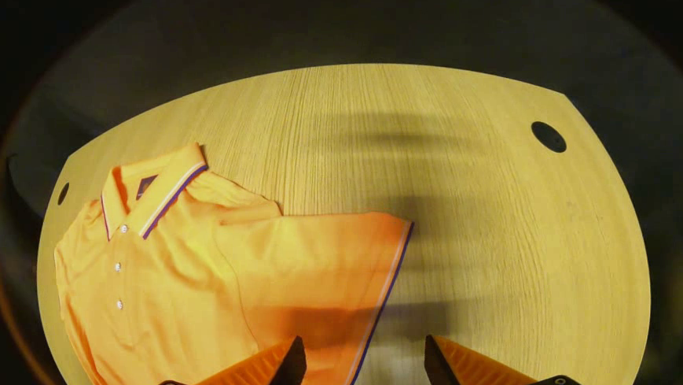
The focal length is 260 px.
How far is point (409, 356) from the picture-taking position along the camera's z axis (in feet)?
0.43

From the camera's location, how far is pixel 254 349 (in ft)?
0.45

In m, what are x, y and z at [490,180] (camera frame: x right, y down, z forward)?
(0.134, -0.017, 0.201)

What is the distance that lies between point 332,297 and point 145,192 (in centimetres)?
22.3

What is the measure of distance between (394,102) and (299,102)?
10.6 cm

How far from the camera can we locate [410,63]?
1.029 ft

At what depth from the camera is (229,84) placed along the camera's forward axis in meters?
0.32

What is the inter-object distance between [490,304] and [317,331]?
0.13 m

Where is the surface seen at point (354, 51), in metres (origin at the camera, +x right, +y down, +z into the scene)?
(0.012, -0.220, 0.294)

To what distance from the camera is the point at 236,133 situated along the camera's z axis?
256 millimetres

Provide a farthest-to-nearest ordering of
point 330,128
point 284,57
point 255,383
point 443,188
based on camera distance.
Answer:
1. point 284,57
2. point 330,128
3. point 443,188
4. point 255,383

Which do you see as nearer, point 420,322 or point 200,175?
point 420,322

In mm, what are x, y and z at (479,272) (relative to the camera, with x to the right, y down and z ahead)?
(101, 63, 157)

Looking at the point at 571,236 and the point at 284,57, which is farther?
the point at 284,57

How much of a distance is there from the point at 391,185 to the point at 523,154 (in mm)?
158

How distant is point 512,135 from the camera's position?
0.764 ft

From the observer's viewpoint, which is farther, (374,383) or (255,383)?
(374,383)

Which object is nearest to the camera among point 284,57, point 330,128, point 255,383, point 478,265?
point 255,383

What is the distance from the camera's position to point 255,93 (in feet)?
0.98

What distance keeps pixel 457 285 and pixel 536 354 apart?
0.10 m

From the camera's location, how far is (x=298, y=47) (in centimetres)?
28.2

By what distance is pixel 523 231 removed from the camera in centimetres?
17.1

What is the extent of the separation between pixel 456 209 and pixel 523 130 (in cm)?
17.1
